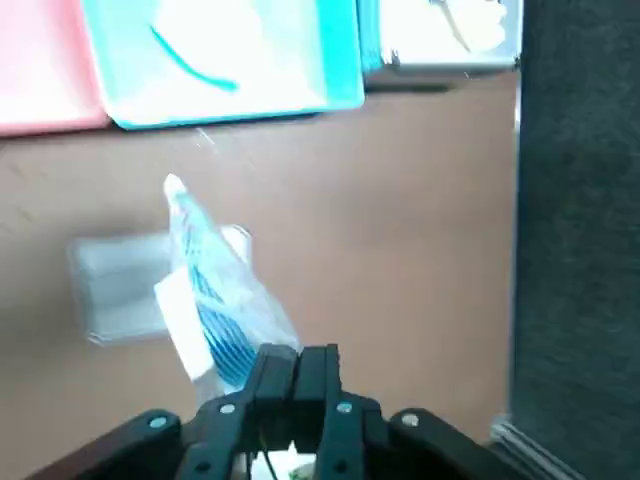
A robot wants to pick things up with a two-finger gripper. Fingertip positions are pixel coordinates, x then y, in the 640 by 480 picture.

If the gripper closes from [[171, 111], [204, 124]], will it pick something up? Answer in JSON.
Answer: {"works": false, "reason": "slips"}

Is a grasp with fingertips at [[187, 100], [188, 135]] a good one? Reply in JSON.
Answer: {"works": true}

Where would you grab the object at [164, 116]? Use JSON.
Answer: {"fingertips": [[147, 107], [150, 135]]}

